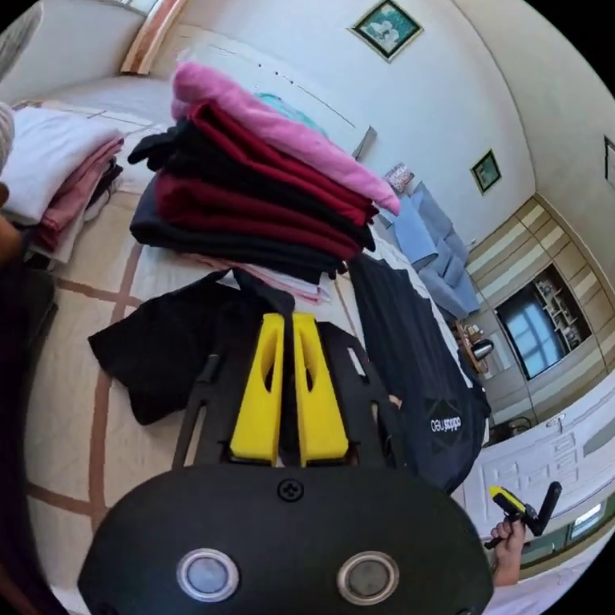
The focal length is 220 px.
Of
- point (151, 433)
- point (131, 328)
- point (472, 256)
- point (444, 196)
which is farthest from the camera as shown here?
point (472, 256)

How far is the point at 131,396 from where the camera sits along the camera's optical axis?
15.1 centimetres

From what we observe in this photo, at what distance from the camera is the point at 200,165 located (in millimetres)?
191

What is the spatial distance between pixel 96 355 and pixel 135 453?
0.10 metres

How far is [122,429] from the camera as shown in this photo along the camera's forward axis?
0.14 meters

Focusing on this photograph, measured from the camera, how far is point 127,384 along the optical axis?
15.3 cm

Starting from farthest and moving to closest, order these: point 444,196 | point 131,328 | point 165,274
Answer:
1. point 444,196
2. point 165,274
3. point 131,328

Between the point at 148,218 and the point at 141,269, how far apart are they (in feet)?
0.22

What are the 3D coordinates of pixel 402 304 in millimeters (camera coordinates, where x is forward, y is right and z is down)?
(708, 314, -12)

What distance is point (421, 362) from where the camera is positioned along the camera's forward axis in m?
0.58

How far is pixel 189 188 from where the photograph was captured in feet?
0.66

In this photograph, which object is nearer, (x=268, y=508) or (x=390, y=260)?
(x=268, y=508)

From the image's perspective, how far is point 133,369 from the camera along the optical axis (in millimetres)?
163

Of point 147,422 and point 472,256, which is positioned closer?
point 147,422

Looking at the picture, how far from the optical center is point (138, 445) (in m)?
0.14

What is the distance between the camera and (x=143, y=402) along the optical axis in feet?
0.51

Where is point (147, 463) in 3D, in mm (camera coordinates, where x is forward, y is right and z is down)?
(133, -135, 136)

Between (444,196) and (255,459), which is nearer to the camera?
(255,459)

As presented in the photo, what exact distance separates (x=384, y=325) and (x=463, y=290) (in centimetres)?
363.4

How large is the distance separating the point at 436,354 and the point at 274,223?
69.2 centimetres

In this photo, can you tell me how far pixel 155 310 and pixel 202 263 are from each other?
0.12 meters

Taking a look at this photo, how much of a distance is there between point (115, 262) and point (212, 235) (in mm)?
135

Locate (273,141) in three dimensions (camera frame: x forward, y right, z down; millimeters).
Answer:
(209, -32, -184)
